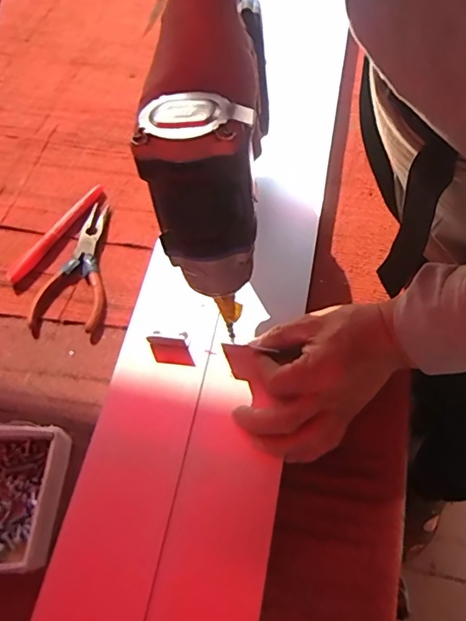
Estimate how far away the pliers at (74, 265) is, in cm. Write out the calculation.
Edge pixels: (97, 202), (90, 335)
Actual size across the view ≈ 13.4 cm
Size in pixels = √((97 - 90)² + (335 - 202)²) = 133 px
Focal length ≈ 480 px
Distance from the camera = focal length × actual size / size in pixels = 480 × 13.4 / 133 = 48.4 cm
